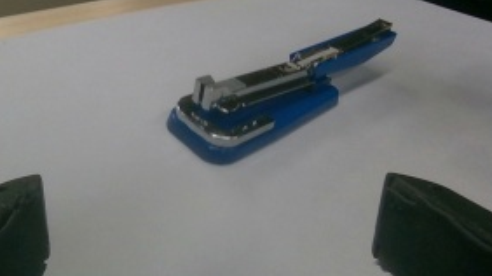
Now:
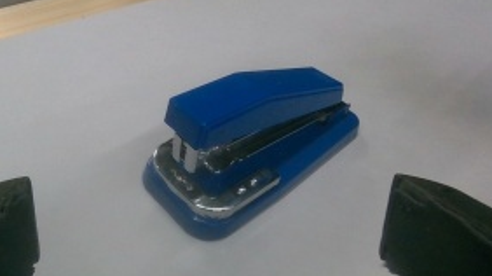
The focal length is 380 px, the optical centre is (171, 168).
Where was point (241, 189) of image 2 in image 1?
[245, 127]
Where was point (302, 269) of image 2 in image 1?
[292, 186]
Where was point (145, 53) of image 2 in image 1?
[164, 42]
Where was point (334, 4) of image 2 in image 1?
[321, 13]
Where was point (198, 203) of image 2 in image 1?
[212, 133]
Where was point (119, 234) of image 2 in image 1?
[150, 159]
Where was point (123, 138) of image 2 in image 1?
[149, 99]
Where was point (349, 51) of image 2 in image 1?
hidden
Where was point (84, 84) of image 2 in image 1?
[115, 62]
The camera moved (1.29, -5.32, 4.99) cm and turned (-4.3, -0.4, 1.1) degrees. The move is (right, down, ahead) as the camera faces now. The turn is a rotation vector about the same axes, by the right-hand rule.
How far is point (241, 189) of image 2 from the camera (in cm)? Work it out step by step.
Same point in image 1: (245, 127)
Lens distortion: small
Without the rotation = (245, 127) rotated by (4.3, 0.4, -1.1) degrees = (248, 96)
Parallax in y = 96 − 189 = -93 px
Pixels from centre = 96 − 168 = -72 px
Depth = (focal length × move down − pixels from centre × move ahead) / parallax = (380 × (-5.32) − (-72) × 4.99) / (-93) = (-2021.6 − (-359.28)) / (-93) = -1662.32 / (-93) = 17.9 cm
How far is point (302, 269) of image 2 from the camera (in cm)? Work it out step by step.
Same point in image 1: (292, 186)
Lens distortion: small
Without the rotation = (292, 186) rotated by (4.3, 0.4, -1.1) degrees = (295, 155)
Parallax in y = 155 − 269 = -114 px
Pixels from centre = 155 − 168 = -13 px
Depth = (focal length × move down − pixels from centre × move ahead) / parallax = (380 × (-5.32) − (-13) × 4.99) / (-114) = (-2021.6 − (-64.87)) / (-114) = -1956.73 / (-114) = 17.2 cm
